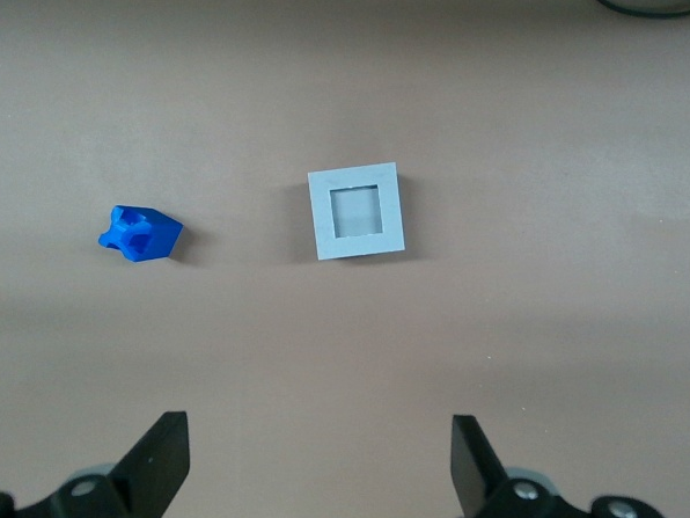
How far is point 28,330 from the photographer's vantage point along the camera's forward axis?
21.97 inches

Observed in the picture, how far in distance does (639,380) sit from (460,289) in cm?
25.6

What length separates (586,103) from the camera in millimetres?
521

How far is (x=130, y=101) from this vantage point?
534 mm

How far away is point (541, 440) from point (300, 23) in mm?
589

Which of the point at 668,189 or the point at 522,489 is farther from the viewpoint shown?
the point at 668,189

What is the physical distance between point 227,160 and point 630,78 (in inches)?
19.28

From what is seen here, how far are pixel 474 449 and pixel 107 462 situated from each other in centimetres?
60.1

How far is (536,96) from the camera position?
0.521 m

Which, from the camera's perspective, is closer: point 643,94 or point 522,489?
point 522,489

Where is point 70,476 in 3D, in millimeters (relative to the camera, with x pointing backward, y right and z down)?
(-571, -350, 277)

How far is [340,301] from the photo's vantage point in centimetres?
54.6

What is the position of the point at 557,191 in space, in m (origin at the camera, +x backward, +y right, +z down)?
(-0.529, 0.256, -0.081)

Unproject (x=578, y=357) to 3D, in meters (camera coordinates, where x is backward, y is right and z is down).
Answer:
(-0.544, 0.290, 0.122)

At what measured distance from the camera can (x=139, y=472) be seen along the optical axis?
0.351ft

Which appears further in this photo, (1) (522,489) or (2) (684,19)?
(2) (684,19)

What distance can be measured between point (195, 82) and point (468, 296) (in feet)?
1.361

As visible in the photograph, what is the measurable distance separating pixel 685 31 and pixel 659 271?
28.5 cm

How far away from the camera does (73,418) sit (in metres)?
0.565

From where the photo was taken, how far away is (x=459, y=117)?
0.525 metres

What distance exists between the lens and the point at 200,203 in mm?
541
